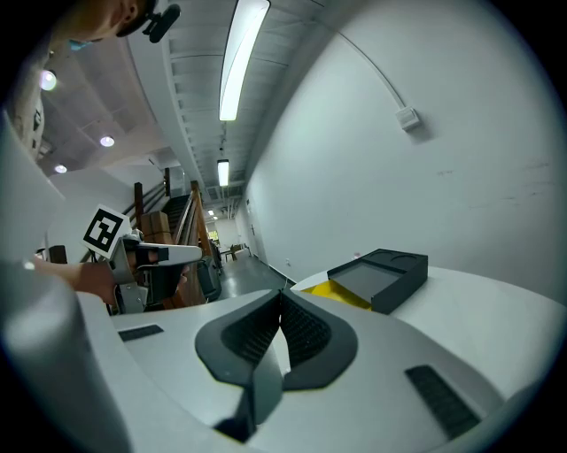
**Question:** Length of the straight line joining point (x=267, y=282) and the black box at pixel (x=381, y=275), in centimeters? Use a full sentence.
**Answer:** The black box at pixel (x=381, y=275) lies at a distance from point (x=267, y=282) of about 242.2 centimeters.

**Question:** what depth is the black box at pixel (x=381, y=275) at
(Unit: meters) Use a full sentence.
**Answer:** The black box at pixel (x=381, y=275) has a depth from the camera of 0.308 meters.

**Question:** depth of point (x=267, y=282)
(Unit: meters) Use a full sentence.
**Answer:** Point (x=267, y=282) is at a depth of 2.443 meters.

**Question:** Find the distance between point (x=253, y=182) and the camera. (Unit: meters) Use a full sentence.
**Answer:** The z-distance from the camera to point (x=253, y=182) is 2.803 meters.

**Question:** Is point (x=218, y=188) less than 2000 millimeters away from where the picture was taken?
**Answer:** no

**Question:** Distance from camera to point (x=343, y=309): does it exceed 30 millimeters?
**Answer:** yes

